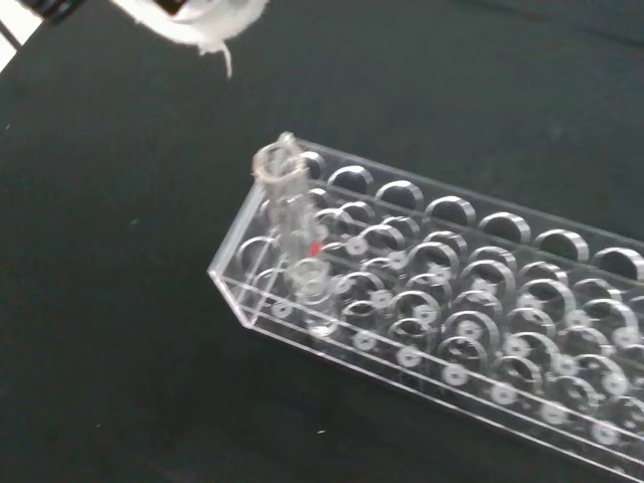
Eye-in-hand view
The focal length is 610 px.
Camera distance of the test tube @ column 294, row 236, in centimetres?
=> 23.6 centimetres
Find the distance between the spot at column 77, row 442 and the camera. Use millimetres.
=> 314 millimetres
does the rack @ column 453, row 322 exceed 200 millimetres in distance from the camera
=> yes
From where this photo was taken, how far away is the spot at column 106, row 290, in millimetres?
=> 352 millimetres
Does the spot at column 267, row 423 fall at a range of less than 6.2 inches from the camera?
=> no
